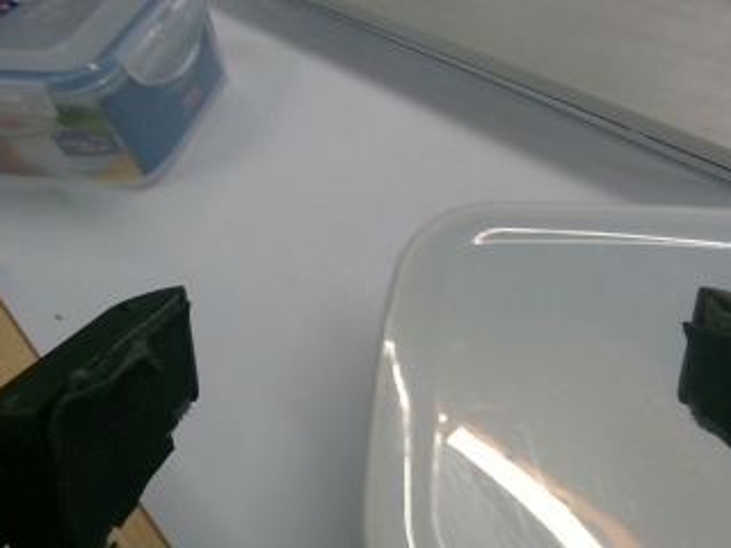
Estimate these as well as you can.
Question: distance from the white container at <617, 387> to the surface at <713, 466>?
Answer: 0.04 meters.

Question: the depth at the white container at <617, 387>?
Answer: 0.17 meters.

Question: How far away from the viewer does the surface at <179, 519> sit?
Answer: 0.17 meters.

Question: distance the surface at <304, 345> and the surface at <469, 473>
Answer: 0.08 meters.

Question: Q: distance between the surface at <572, 53> and the surface at <430, 256>?
Answer: 0.15 meters.

Question: Which one is closer to the lens, the surface at <713, 466> or the surface at <430, 256>, in this image?
Answer: The surface at <713, 466>.

Question: How far back from the lens is the surface at <469, 473>?
Answer: 0.16 meters.

